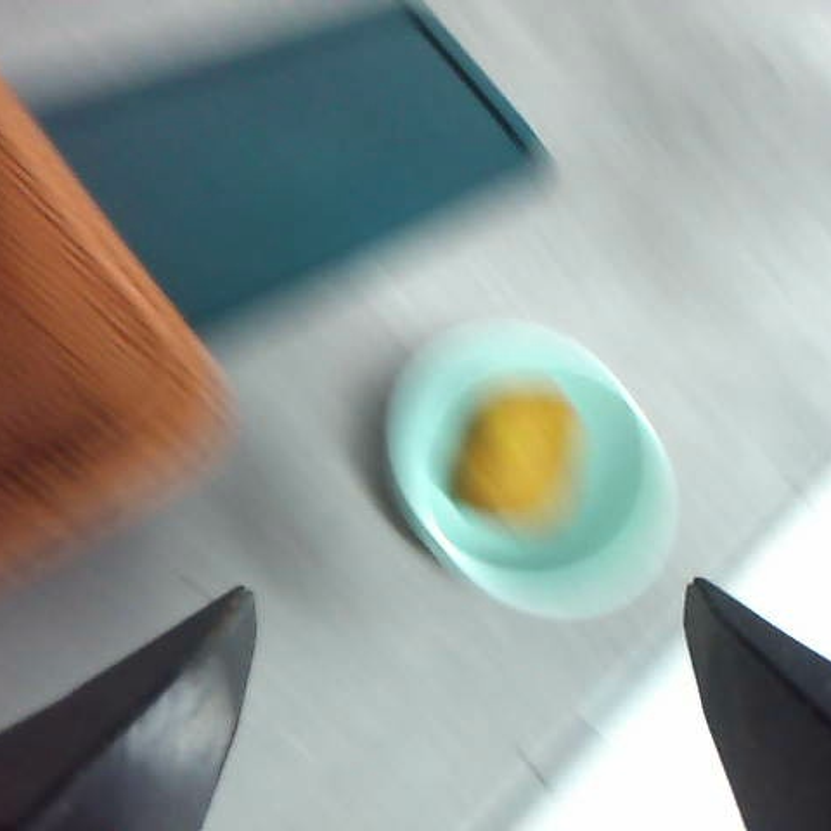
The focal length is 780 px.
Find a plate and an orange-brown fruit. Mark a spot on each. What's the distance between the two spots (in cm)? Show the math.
Plate: pixel (286, 172), depth: about 40.8 cm
Orange-brown fruit: pixel (515, 454), depth: about 33.5 cm
Difference across the image: about 18.3 cm
Depth difference = 40.8 - 33.5 = 7.3 cm
Total distance = sqrt(difference across the image^2 + depth difference^2) = sqrt(18.3^2 + 7.3^2) = 19.7 cm
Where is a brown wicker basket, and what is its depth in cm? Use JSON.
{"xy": [30, 347], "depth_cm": 32.3}
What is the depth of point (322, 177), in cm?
41.4
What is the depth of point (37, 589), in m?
0.30
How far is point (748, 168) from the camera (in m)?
0.54
